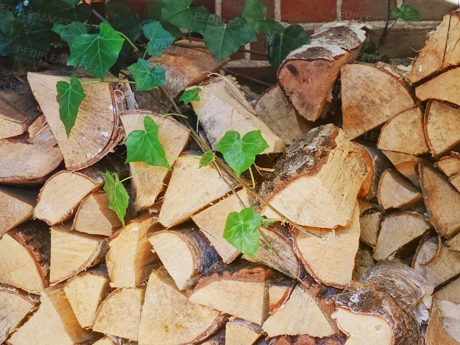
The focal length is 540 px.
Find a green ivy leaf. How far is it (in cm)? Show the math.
Pixel: (69, 101)
Endpoints: (67, 137), (72, 75)
Apparent size = sqrt((72 - 67)^2 + (137 - 75)^2) = 62 px
Actual size: about 8.1 cm
Depth = focal length * actual size / apparent size = 540 * 8.1 / 62 = 70.5 cm
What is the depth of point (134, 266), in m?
0.756
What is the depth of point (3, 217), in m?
0.809
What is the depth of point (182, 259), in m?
0.734
